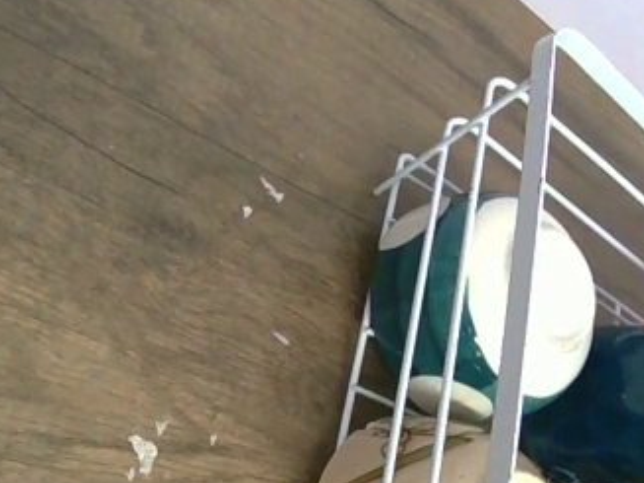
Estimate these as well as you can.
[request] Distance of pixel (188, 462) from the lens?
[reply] About 30.1 centimetres from the camera.
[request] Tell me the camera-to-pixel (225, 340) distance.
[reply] Roughly 32.9 centimetres.
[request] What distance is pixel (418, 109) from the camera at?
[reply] Pixel (418, 109) sits about 46.0 centimetres away.
